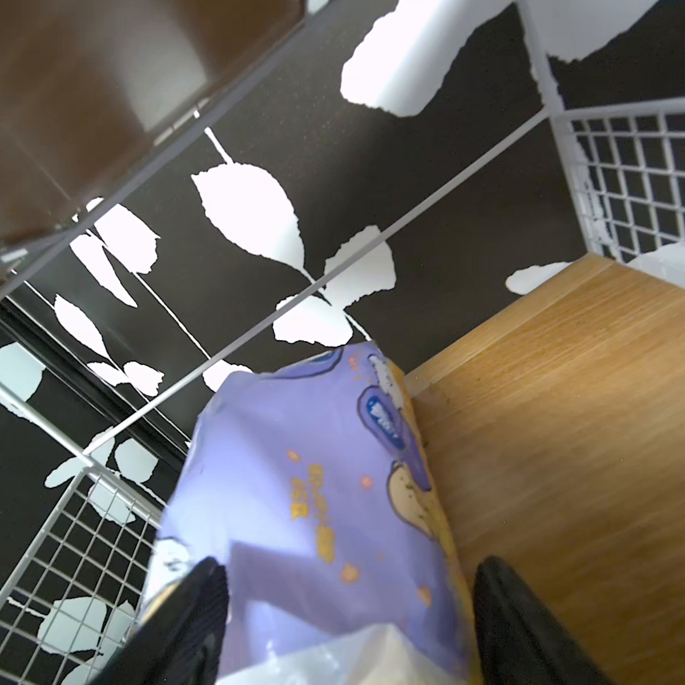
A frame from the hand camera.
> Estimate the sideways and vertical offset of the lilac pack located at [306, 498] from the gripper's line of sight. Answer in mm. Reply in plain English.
About 12 millimeters to the left and 1 millimeter up.
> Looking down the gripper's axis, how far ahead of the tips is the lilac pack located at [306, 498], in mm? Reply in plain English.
Roughly 21 millimeters ahead of the tips.
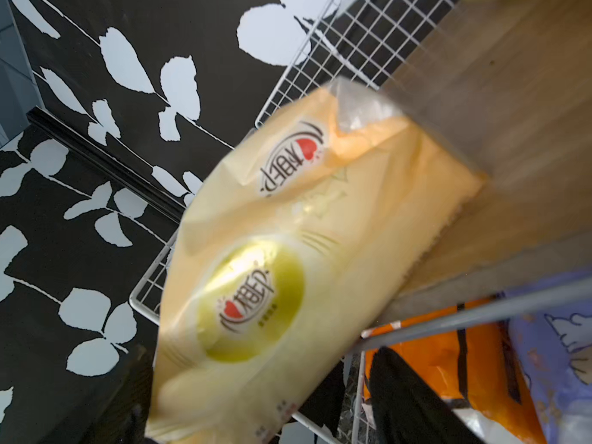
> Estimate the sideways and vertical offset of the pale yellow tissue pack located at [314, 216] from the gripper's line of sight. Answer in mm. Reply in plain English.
About 14 millimeters to the right and 49 millimeters up.
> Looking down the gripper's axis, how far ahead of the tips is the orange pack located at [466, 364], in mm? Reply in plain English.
Roughly 38 millimeters ahead of the tips.
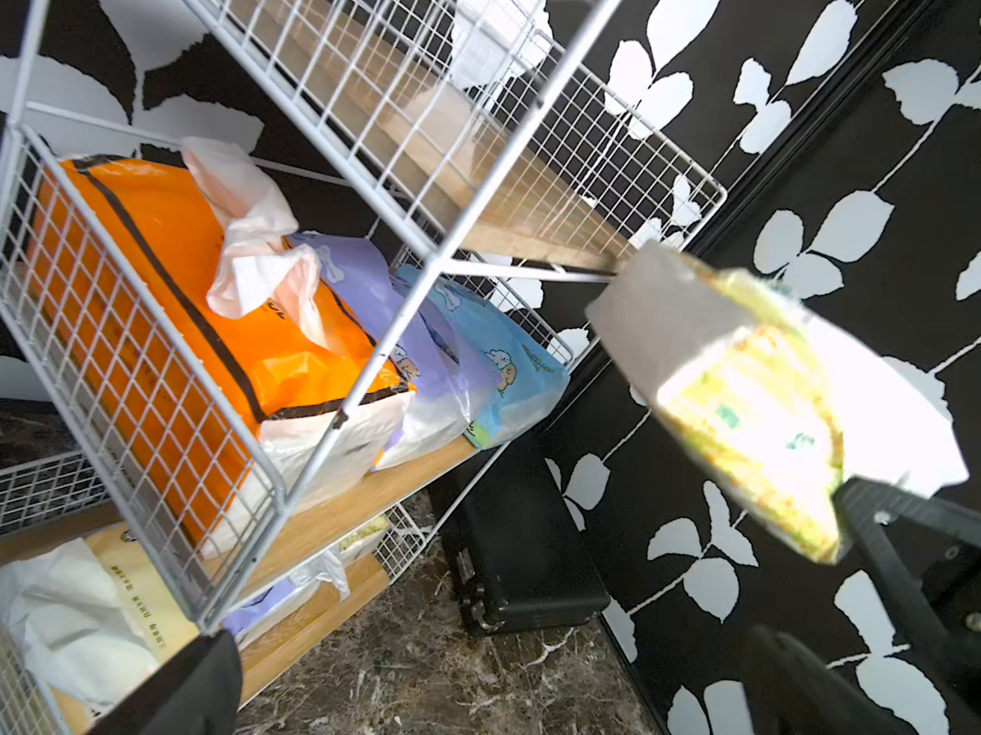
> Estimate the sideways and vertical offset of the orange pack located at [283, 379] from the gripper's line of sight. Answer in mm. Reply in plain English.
About 82 millimeters to the left and 2 millimeters up.
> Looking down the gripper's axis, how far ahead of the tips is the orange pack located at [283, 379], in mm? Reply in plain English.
Roughly 105 millimeters ahead of the tips.
